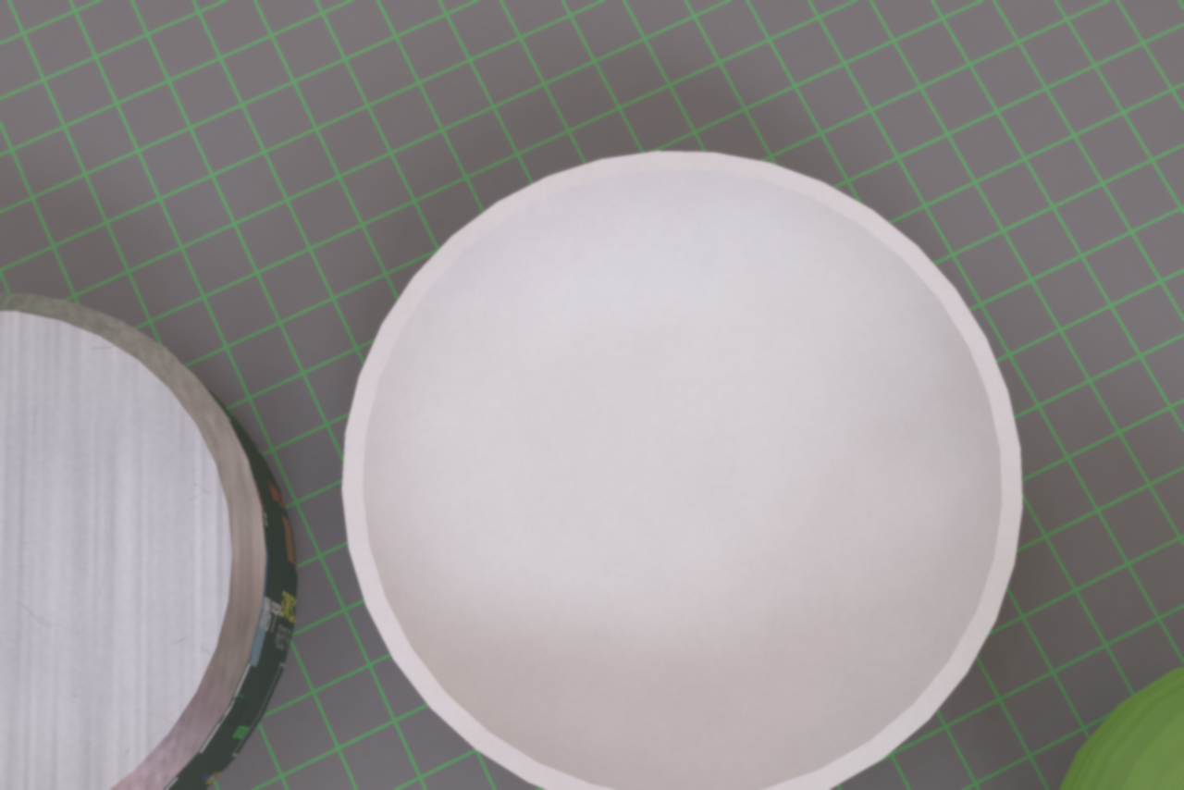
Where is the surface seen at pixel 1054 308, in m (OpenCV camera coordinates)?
(0.079, -0.015, 0.280)

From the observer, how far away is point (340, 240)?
0.930ft

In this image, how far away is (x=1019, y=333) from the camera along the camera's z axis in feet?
0.916

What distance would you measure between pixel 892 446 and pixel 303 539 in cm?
9.7

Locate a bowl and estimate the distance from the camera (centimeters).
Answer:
[682,480], 26.9 centimeters

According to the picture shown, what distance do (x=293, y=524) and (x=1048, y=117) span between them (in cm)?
14.8

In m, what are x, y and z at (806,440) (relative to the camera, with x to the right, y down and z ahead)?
(0.035, 0.008, 0.271)

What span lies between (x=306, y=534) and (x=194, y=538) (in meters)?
0.037

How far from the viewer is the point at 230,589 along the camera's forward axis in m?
0.234

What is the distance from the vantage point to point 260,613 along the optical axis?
0.238m

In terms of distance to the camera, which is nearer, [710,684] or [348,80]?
[710,684]

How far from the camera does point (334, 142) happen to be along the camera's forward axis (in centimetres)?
28.8

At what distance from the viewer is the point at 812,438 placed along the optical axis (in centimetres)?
27.1

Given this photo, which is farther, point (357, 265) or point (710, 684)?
point (357, 265)

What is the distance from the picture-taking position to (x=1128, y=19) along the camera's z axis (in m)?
0.293

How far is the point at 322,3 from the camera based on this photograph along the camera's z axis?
0.294m

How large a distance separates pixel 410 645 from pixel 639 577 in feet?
0.142

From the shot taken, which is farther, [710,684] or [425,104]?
[425,104]
